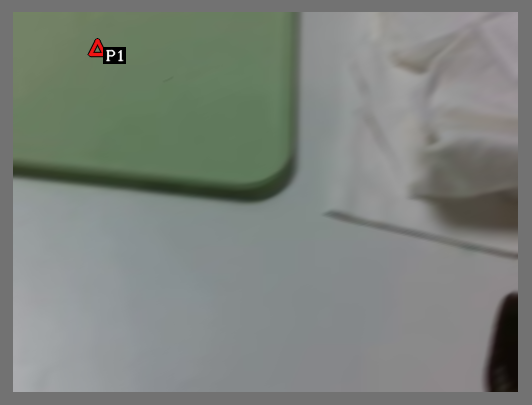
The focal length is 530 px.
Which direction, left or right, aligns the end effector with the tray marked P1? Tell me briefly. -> The tray marked P1? left.
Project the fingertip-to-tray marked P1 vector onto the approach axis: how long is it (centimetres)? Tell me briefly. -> Close to 35.3 centimeters.
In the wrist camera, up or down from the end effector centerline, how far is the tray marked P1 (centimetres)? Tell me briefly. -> Around 0.4 centimeters up, I think.
